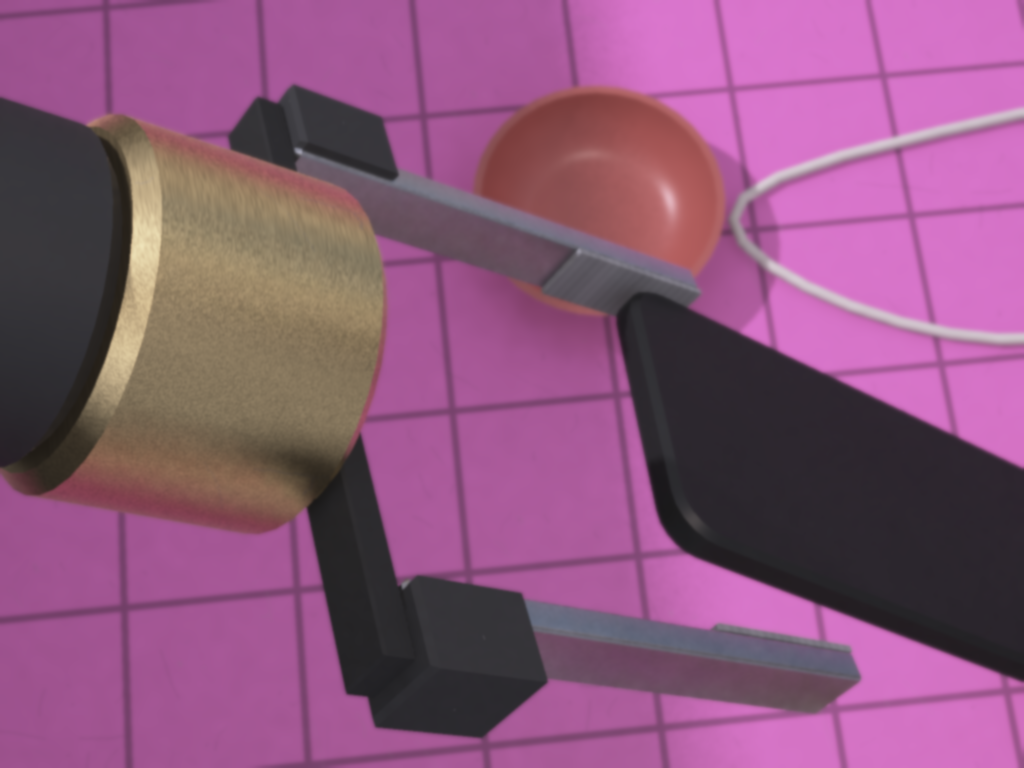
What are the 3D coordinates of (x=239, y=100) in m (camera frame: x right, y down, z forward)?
(-0.103, -0.108, 0.630)

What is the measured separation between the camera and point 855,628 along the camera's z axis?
0.57 m

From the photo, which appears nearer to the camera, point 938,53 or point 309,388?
point 309,388

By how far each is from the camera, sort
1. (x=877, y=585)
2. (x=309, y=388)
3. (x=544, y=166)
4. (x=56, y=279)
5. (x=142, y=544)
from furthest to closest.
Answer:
(x=544, y=166), (x=142, y=544), (x=877, y=585), (x=309, y=388), (x=56, y=279)

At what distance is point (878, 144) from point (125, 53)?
0.946 feet

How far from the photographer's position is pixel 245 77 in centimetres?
63.3

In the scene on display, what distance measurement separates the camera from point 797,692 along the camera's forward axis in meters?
0.31

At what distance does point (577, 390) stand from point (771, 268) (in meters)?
0.09

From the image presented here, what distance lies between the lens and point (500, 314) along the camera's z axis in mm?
603

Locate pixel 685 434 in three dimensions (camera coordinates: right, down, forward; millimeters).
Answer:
(35, 10, 331)

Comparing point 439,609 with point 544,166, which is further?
point 544,166

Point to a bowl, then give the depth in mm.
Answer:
(608,175), 617 mm

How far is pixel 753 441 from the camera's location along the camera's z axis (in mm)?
346

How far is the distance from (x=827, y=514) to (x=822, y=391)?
1.67 inches

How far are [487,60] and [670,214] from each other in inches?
3.75

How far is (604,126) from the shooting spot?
2.020 ft

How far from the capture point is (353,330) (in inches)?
9.86

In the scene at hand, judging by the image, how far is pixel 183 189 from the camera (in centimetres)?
23.9
